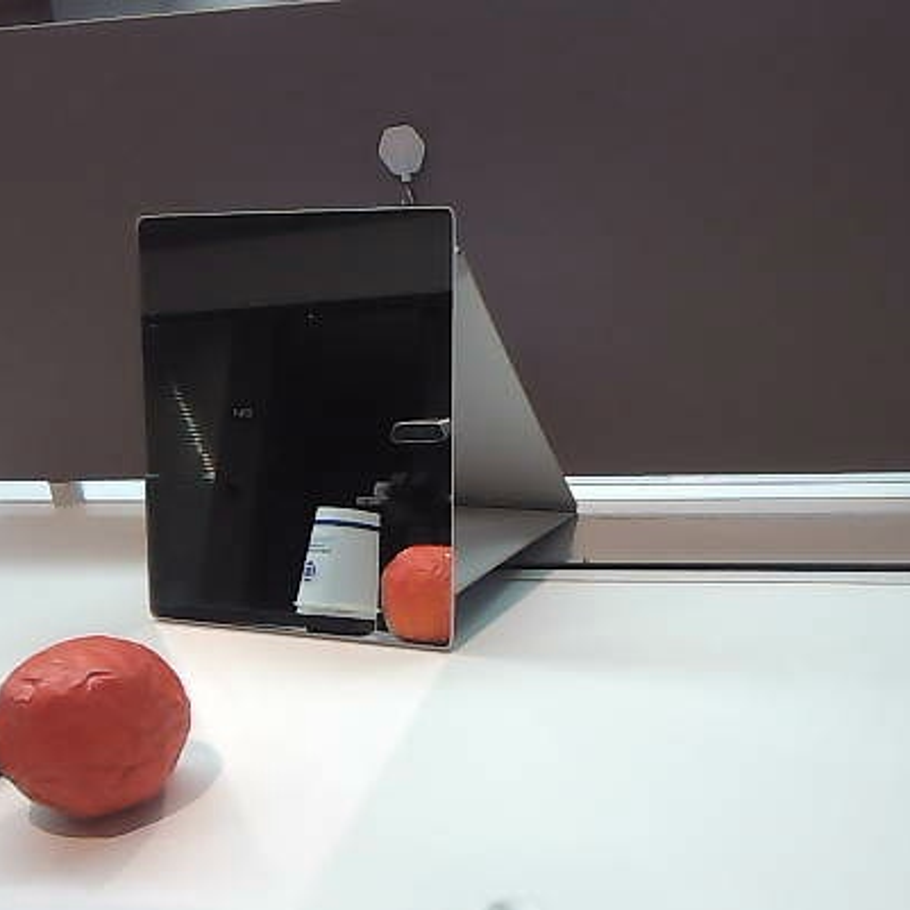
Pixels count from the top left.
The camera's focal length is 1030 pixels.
How wide does the orange ball near column 91, row 715 measure, in mm?
My estimate is 72 mm.
How far is the orange ball near column 91, row 715 from me, looking through this camera, in mm?
Close to 404 mm.
